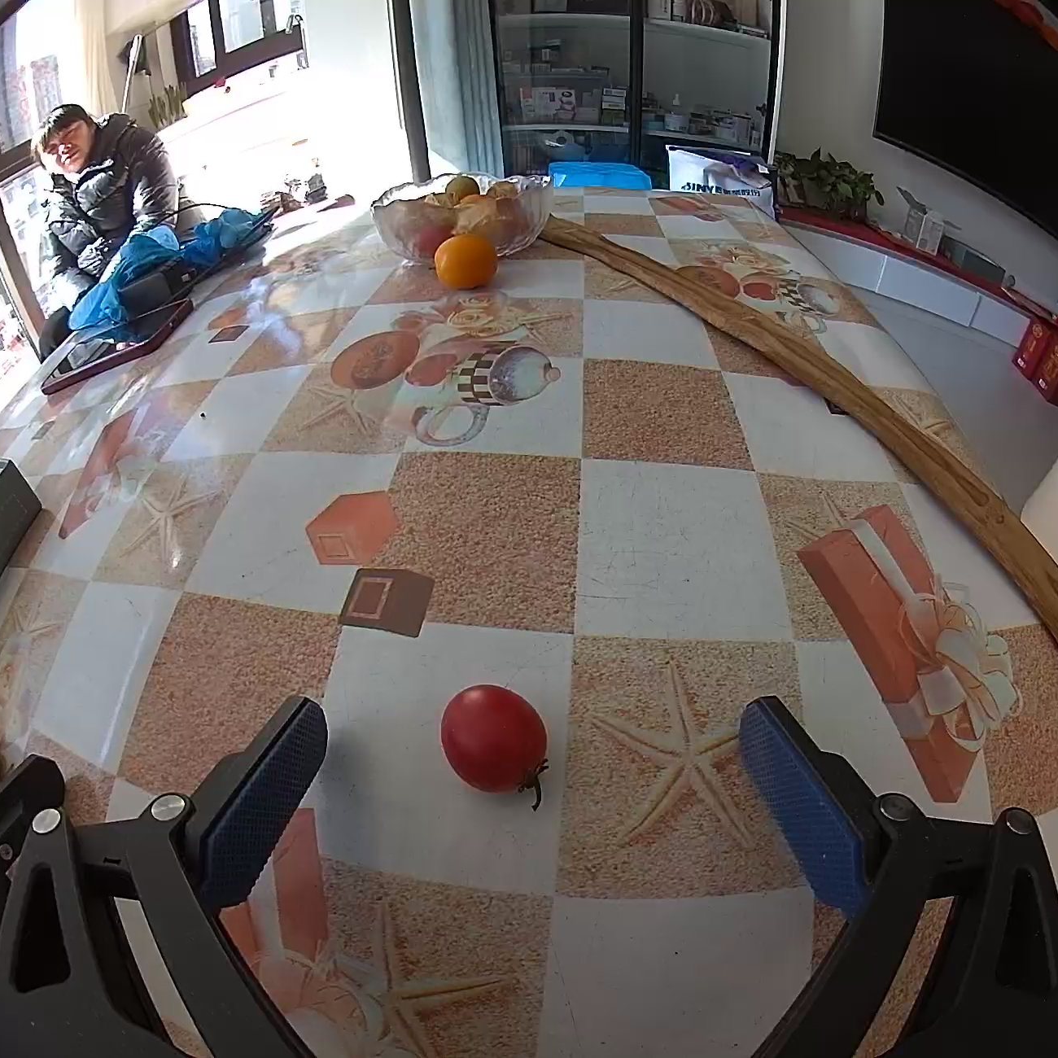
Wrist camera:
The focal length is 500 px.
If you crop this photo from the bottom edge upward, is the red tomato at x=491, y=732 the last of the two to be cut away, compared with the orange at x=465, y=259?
No.
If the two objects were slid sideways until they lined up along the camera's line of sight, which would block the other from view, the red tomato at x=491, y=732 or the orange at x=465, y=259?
The red tomato.
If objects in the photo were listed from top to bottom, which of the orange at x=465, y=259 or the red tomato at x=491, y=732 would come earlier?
The orange.
